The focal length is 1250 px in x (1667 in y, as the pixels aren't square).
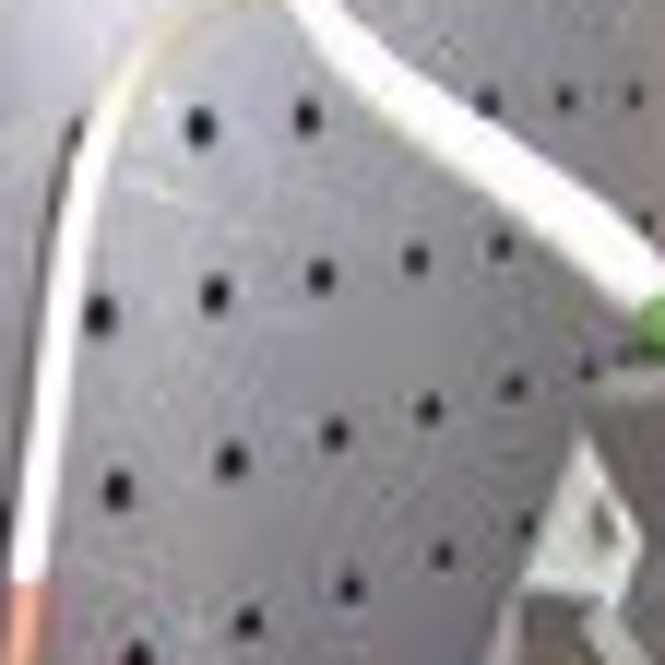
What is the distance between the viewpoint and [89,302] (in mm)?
238

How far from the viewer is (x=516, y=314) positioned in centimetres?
28.8

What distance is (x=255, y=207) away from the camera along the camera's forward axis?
250mm

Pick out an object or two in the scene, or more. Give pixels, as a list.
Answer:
- cable (362, 65)

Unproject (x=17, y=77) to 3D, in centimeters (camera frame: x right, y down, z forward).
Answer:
(-5.8, -3.5, 22.2)

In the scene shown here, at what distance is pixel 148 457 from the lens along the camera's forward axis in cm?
23.5

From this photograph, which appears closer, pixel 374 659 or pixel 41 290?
pixel 41 290

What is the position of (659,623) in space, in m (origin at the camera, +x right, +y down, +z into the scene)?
(0.085, 0.057, 0.314)

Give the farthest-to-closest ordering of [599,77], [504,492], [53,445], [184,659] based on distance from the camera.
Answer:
[599,77] → [504,492] → [184,659] → [53,445]

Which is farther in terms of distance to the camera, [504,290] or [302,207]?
[504,290]

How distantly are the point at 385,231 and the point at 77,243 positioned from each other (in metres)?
0.074

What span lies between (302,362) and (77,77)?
2.51 inches

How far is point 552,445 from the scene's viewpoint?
29.4 cm

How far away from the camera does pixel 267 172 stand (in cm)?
25.2

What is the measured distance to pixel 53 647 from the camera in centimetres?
22.3

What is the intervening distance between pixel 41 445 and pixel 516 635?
0.120 m

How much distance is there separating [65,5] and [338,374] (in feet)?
0.263

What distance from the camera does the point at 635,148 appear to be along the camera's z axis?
0.313m
